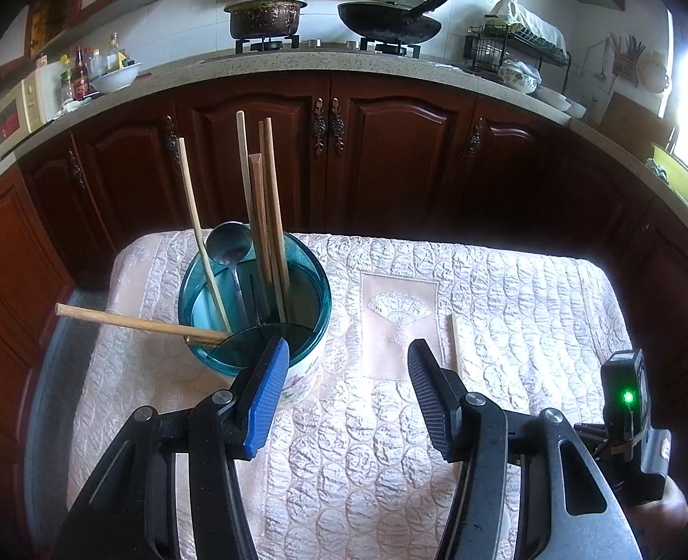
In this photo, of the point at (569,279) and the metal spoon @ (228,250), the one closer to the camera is the metal spoon @ (228,250).
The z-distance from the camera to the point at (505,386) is 287 mm.
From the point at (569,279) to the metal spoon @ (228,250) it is 493 mm.
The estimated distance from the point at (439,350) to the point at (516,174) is 787 mm.
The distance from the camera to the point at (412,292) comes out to 347 mm.
